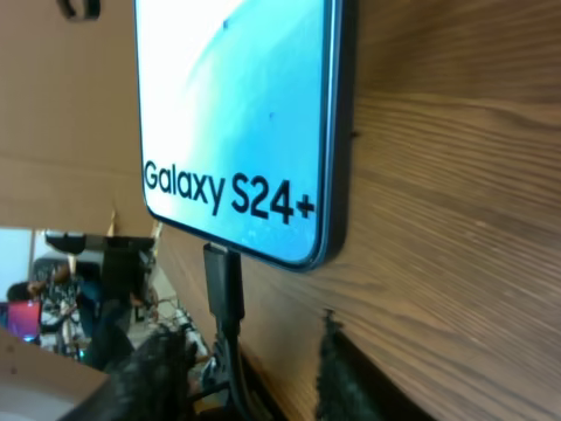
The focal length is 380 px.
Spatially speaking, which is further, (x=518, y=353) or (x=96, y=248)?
(x=96, y=248)

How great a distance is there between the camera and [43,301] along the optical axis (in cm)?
300.8

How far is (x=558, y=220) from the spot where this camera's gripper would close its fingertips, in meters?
0.23

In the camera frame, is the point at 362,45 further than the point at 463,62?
Yes

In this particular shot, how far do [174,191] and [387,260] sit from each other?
27.5cm

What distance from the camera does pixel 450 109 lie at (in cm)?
30.1

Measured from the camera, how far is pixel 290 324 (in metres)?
0.45

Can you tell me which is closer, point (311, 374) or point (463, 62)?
point (463, 62)

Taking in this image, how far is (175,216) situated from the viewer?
0.10 meters

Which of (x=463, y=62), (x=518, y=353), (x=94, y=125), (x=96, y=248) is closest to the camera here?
(x=518, y=353)

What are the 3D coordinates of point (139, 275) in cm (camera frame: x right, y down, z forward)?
(-133.1, 61.1, 349.7)

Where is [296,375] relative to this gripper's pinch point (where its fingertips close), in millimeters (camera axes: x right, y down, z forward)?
(23, 152, 335)

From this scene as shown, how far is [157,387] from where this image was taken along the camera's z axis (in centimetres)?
6.6

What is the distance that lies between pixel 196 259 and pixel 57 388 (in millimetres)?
417

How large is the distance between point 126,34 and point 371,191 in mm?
645

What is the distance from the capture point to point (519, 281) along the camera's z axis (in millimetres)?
252

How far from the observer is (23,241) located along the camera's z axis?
328.2cm

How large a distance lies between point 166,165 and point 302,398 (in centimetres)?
38.9

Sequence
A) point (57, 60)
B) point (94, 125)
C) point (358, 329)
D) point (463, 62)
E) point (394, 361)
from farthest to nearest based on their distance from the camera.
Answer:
point (94, 125) > point (57, 60) > point (358, 329) > point (394, 361) > point (463, 62)

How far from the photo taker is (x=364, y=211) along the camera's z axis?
1.204 feet

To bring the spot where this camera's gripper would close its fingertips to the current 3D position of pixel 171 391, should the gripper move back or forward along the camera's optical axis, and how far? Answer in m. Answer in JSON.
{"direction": "back", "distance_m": 0.020}

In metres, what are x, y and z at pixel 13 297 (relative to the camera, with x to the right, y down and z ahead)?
(-2.287, 0.746, 3.088)

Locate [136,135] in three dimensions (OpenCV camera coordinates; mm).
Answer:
(-315, -164, 806)

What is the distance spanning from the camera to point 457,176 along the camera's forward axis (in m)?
0.29

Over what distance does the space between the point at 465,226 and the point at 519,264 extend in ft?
0.14

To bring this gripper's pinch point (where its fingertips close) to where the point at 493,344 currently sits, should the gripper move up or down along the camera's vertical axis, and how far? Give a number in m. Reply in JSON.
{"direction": "down", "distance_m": 0.055}

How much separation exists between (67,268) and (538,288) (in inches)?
148.89
